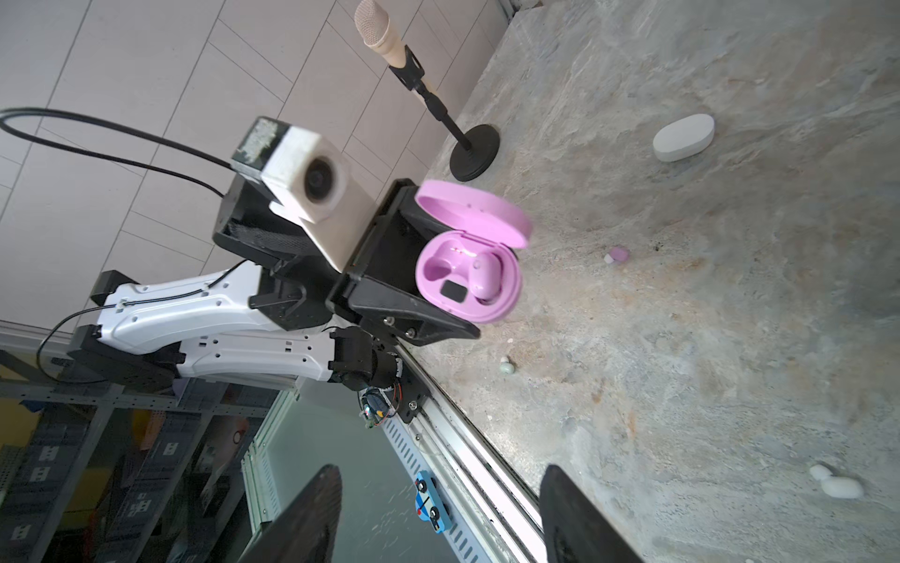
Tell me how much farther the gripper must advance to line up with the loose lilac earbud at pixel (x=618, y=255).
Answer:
32.5 centimeters
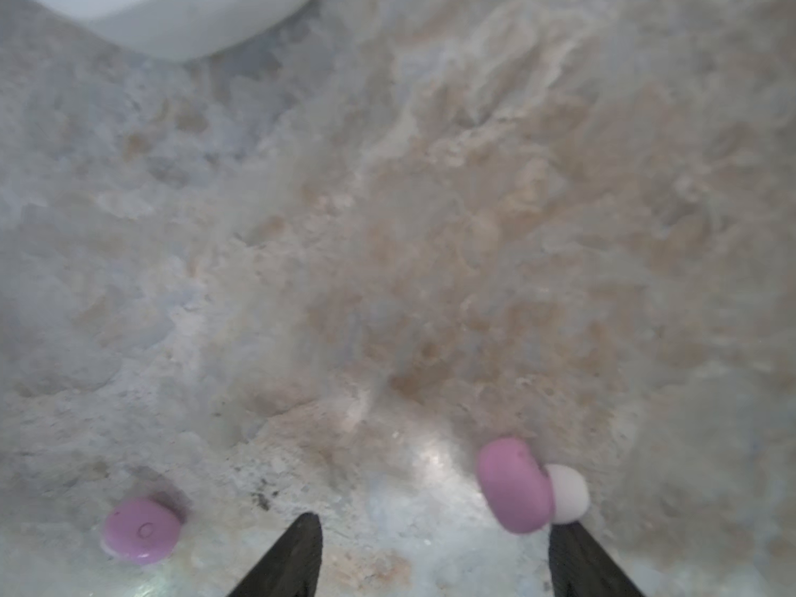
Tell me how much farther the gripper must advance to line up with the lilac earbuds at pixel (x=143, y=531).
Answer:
1.1 centimeters
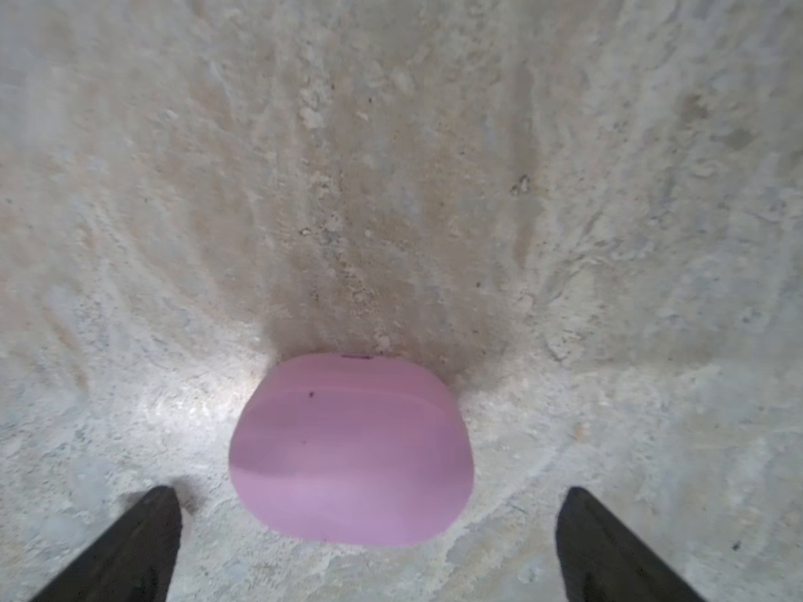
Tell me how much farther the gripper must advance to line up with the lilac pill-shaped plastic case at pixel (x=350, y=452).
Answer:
1.0 centimeters
